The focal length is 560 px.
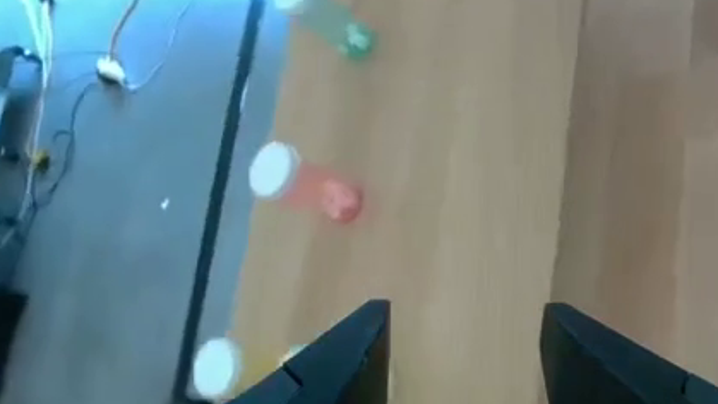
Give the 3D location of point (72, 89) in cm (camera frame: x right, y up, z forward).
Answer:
(-136.1, 53.3, 284.2)

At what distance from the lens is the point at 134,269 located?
215.0 cm

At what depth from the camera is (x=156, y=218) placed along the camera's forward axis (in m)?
2.157

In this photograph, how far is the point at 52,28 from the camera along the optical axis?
124.58 inches

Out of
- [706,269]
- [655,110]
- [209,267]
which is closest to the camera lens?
[706,269]

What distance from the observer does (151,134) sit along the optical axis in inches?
92.30

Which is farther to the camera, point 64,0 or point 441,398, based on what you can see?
point 64,0

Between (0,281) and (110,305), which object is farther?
(0,281)

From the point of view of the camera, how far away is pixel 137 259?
2.154 metres

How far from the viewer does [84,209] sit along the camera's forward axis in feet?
8.114

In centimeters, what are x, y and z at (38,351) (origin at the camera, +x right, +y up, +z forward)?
(-130.2, -61.8, 237.5)

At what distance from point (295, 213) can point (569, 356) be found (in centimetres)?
28.2

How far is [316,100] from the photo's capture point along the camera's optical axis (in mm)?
377

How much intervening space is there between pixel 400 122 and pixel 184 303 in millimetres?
1752

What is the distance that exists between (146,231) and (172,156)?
0.302 metres

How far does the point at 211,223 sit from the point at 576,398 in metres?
1.955

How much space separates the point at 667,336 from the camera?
334 millimetres

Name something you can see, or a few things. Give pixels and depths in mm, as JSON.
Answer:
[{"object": "pink bottle", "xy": [314, 190], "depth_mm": 307}, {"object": "green bottle", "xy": [331, 26], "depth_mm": 330}]
